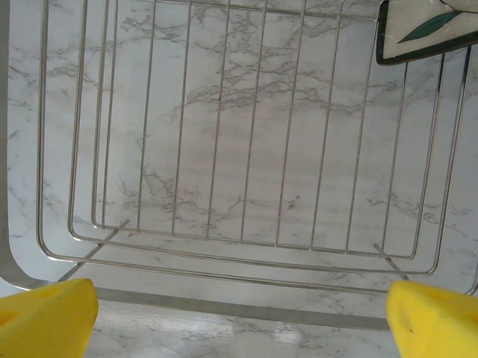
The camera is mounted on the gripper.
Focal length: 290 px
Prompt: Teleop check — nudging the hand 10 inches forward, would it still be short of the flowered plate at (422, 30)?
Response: no

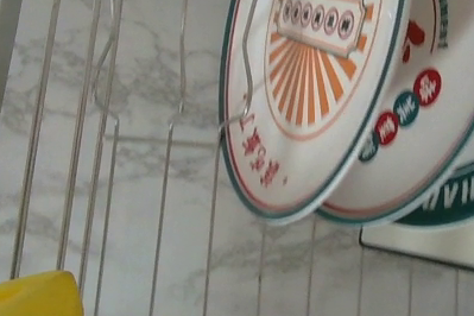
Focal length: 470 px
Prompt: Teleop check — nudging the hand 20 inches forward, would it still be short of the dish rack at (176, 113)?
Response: no

